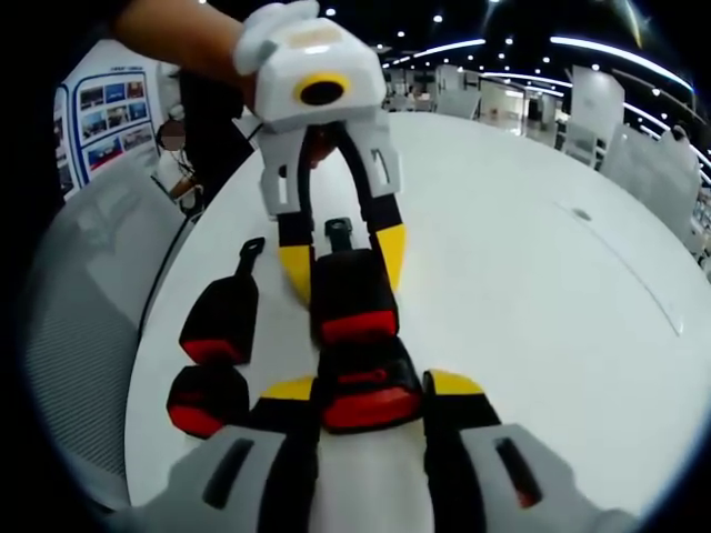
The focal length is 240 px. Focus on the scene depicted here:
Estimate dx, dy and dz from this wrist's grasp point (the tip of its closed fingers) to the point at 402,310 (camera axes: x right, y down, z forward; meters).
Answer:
(0.023, -0.035, 0.037)

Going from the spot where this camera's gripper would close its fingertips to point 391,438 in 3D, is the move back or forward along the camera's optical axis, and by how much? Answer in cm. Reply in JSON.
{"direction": "back", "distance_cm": 2.6}

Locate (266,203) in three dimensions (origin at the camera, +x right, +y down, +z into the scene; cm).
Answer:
(-6.5, -4.6, 14.2)

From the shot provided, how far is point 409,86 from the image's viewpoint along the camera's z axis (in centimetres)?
424.1

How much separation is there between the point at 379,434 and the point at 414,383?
0.037 meters

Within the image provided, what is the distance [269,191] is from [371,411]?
0.141 m

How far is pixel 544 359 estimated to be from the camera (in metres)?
0.115

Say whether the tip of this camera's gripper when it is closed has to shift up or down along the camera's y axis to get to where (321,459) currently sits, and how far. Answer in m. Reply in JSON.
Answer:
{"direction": "down", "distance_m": 0.036}

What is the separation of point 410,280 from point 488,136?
81.6 cm

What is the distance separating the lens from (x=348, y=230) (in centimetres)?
23.0

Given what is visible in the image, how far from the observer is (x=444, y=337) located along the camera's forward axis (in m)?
0.142

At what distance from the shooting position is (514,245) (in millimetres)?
203

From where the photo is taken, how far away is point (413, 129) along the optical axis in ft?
2.408

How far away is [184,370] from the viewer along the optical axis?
107 millimetres

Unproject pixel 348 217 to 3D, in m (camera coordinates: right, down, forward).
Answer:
(-0.018, -0.064, 0.266)

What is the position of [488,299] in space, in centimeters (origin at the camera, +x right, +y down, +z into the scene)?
(9.4, 2.0, 15.9)

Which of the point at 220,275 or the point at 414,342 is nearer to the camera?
the point at 414,342

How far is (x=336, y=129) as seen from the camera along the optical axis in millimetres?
138

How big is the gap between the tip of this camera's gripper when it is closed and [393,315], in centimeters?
4.0

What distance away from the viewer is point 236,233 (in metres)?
0.274

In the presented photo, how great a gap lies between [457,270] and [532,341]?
86mm

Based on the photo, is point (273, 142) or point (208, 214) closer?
point (273, 142)

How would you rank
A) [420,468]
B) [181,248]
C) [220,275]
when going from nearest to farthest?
[420,468] < [220,275] < [181,248]

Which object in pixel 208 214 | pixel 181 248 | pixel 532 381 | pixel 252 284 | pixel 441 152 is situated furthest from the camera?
pixel 441 152

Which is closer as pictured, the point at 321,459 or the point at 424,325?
the point at 321,459

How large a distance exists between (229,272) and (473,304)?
0.747 ft

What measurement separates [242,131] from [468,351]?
1229mm
